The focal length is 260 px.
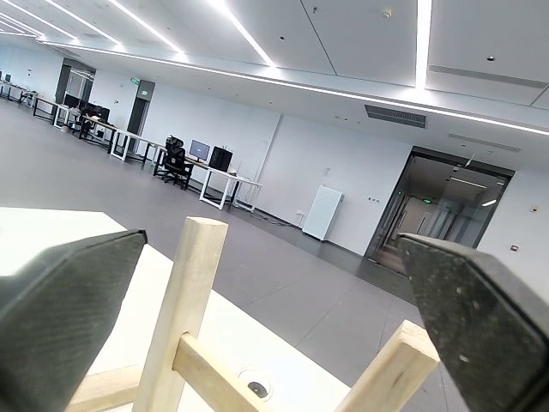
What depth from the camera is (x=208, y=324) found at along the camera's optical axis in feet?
1.513

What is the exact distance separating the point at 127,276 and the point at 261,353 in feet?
1.358

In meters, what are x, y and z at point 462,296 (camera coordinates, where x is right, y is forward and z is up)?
(0.044, 0.061, -0.018)

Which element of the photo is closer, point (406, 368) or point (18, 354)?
point (18, 354)

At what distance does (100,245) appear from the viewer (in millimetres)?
67

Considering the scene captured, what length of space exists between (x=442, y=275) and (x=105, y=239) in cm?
9.0

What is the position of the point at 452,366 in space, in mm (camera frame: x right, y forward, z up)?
(45, 65, -36)

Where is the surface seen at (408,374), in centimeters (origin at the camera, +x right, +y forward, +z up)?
(6.6, 12.8, -7.5)

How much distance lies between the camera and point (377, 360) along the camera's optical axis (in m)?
0.137

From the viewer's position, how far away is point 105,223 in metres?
0.712

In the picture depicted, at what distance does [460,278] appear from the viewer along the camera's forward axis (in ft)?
0.203

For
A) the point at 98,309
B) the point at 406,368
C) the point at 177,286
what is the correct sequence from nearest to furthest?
the point at 98,309 → the point at 406,368 → the point at 177,286

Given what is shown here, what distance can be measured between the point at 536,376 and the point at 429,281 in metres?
0.031

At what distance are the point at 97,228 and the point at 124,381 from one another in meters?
0.493

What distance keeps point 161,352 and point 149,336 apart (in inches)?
9.43

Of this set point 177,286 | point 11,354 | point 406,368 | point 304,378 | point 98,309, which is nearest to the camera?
point 11,354

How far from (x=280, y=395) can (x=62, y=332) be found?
388 mm

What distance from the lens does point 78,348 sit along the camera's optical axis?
0.061m

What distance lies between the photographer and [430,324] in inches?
2.91

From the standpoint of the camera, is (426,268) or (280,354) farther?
(280,354)

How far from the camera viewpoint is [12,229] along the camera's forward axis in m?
0.509

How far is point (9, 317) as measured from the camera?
0.152 ft

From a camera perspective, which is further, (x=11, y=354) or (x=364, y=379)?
(x=364, y=379)
